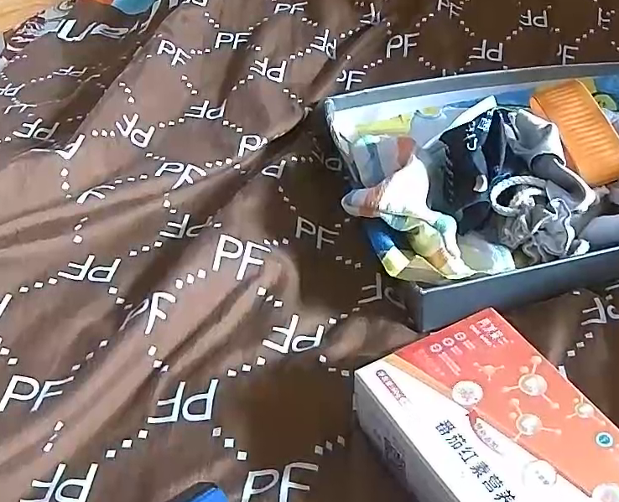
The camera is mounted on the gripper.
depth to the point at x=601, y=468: 22.0 cm
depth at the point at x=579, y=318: 34.5 cm
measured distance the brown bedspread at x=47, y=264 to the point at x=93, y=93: 26.8 cm
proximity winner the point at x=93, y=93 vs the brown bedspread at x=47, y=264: The brown bedspread at x=47, y=264
